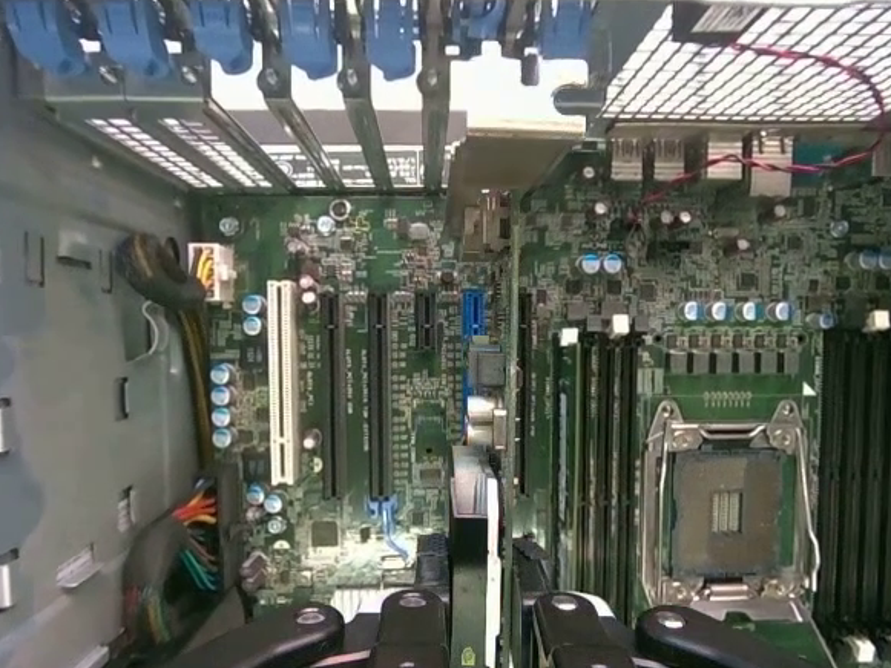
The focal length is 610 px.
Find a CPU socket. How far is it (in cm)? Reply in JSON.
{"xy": [729, 535], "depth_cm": 27.4}
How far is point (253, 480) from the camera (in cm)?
26.4
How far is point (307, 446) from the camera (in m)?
0.258
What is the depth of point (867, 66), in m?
0.168
